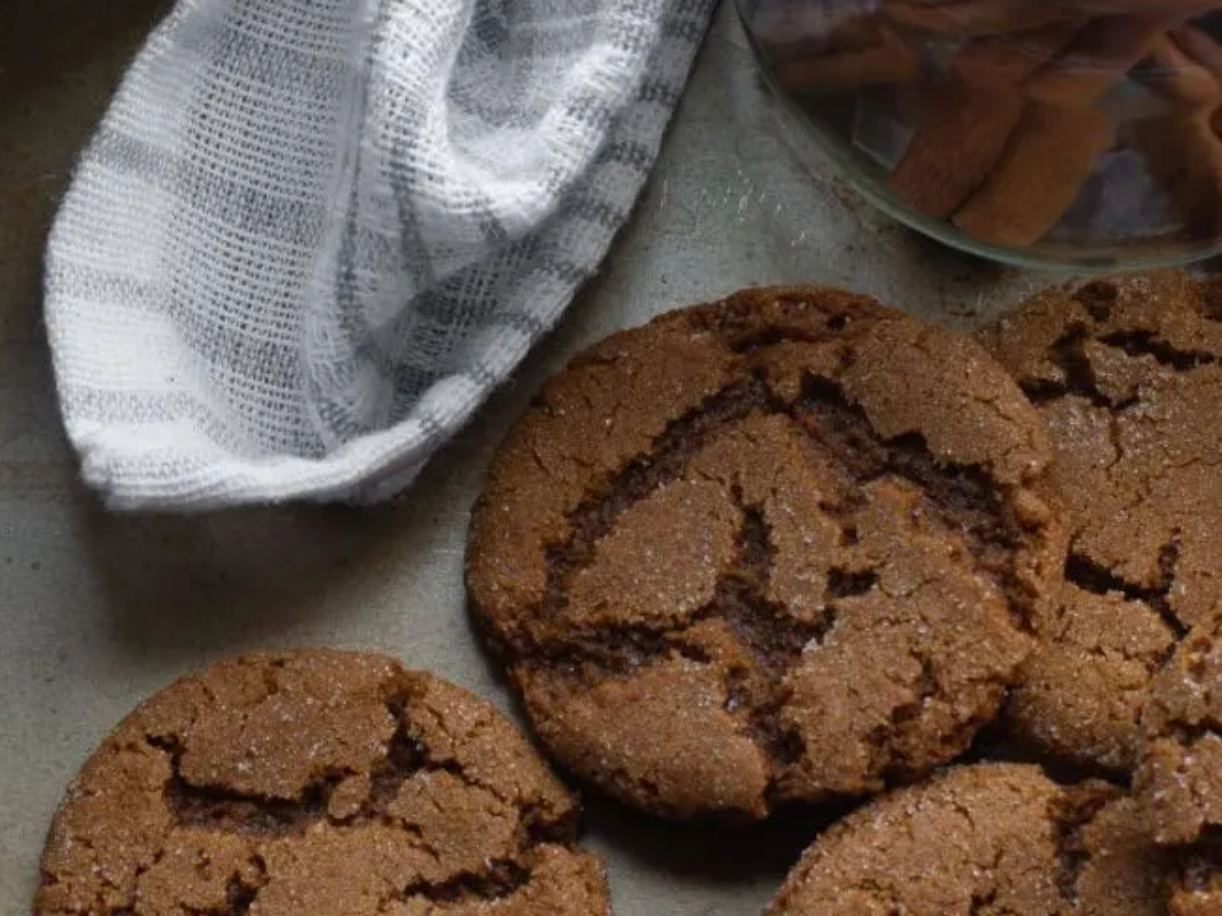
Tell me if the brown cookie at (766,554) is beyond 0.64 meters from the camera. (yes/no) no
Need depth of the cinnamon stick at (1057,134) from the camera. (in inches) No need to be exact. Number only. 17
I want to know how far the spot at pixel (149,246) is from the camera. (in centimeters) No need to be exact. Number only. 47
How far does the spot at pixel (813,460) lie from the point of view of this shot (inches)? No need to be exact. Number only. 18
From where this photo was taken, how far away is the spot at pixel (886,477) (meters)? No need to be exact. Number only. 0.46
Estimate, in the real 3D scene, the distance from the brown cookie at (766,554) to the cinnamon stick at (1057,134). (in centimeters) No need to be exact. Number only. 7
